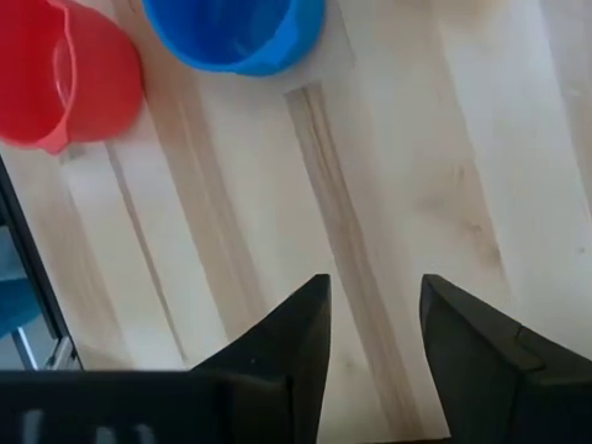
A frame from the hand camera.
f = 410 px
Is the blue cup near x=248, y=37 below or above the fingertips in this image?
above

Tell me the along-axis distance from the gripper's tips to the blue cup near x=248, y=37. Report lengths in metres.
~0.15 metres

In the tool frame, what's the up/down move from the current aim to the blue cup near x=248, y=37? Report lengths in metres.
0.07 metres up

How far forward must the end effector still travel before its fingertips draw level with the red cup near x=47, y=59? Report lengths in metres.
~0.17 metres

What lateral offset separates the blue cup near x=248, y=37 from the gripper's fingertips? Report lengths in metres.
0.06 metres left

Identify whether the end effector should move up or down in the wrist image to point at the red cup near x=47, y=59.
up

